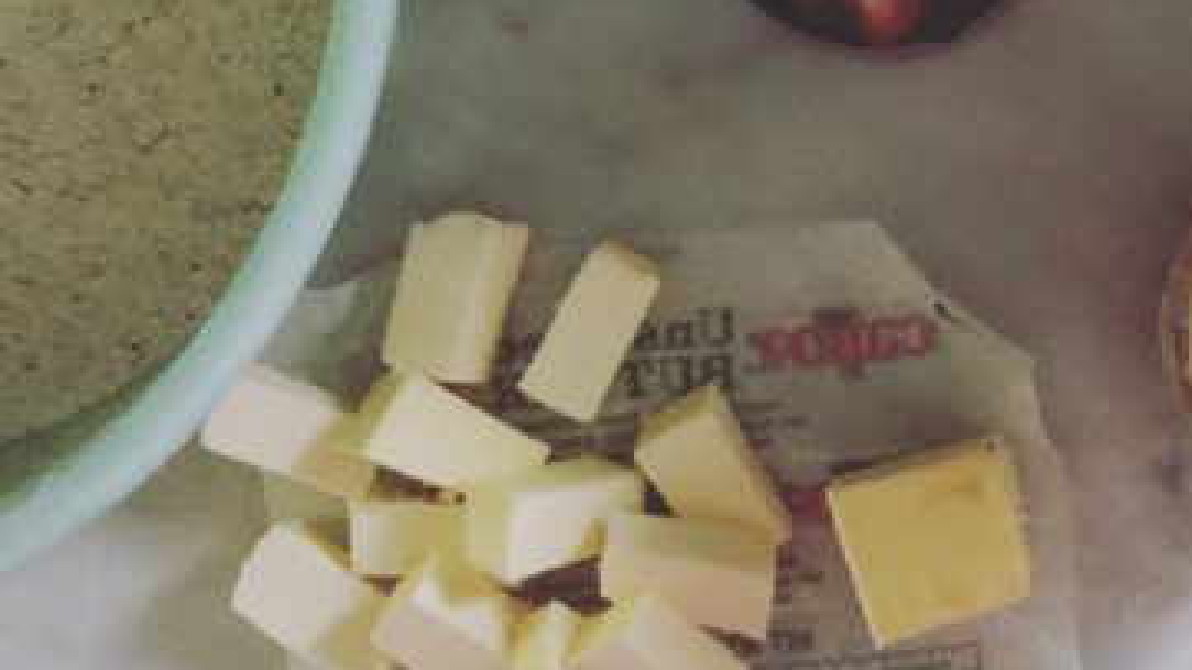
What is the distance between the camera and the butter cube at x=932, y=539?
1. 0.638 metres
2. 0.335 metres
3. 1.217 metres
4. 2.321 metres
1. 0.638 metres
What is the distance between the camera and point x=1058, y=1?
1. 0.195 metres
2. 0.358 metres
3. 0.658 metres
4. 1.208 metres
3. 0.658 metres
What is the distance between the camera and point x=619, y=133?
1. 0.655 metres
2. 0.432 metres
1. 0.655 metres
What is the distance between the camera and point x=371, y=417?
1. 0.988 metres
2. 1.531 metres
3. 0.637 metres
3. 0.637 metres
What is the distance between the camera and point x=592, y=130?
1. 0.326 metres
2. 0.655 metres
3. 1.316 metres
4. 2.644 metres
2. 0.655 metres
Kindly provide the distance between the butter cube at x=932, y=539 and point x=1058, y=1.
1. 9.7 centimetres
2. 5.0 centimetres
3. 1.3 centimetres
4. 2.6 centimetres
1. 9.7 centimetres
